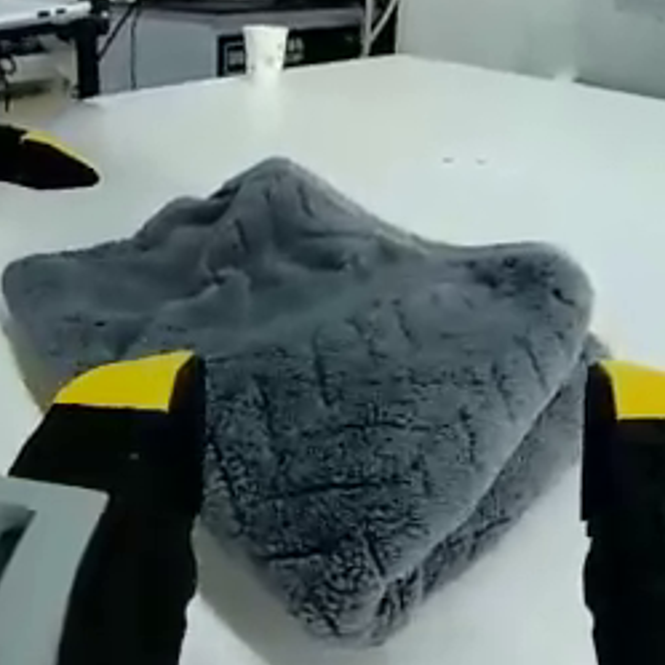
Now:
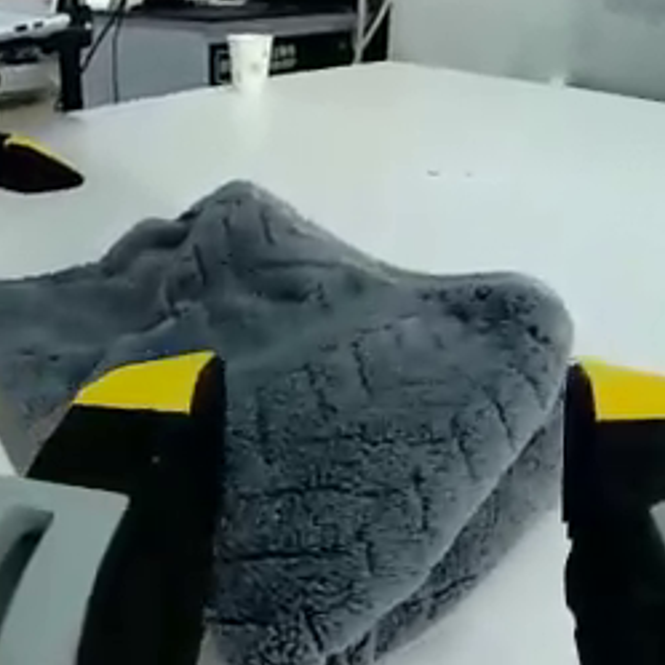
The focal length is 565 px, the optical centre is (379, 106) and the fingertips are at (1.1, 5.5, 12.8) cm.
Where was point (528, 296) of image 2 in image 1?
[552, 262]
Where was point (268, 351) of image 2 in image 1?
[309, 311]
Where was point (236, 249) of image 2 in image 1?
[276, 221]
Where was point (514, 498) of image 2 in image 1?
[543, 446]
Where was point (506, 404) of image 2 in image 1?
[538, 354]
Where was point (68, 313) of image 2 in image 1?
[110, 283]
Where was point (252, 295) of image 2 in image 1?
[291, 262]
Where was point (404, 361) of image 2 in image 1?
[442, 319]
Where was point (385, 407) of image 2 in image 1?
[431, 354]
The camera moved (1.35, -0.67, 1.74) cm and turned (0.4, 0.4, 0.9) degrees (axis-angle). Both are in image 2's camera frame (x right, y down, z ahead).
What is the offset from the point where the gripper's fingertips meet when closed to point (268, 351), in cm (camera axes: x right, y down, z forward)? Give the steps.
In image 1: (309, 311)
Lens distortion: too large to triangulate
Estimated depth: about 16.4 cm
Right of the camera: about -3.5 cm
Down from the camera: about 7.7 cm
Offset = (right, down, depth) - fingertips = (-3.5, 7.7, 16.4) - (1.1, 5.5, 12.8) = (-4.6, 2.2, 3.6) cm
Between the fingers? no
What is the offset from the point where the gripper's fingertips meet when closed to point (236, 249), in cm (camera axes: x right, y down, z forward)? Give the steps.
In image 1: (276, 221)
Lens distortion: too large to triangulate
Estimated depth: about 22.6 cm
Right of the camera: about -6.0 cm
Down from the camera: about 6.0 cm
Offset = (right, down, depth) - fingertips = (-6.0, 6.0, 22.6) - (1.1, 5.5, 12.8) = (-7.1, 0.5, 9.8) cm
Between the fingers? no
